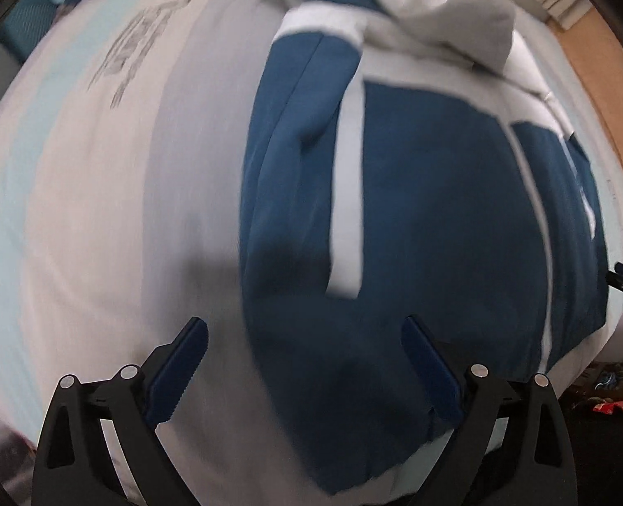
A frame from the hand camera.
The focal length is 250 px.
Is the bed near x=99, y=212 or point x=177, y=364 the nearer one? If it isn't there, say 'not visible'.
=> Point x=177, y=364
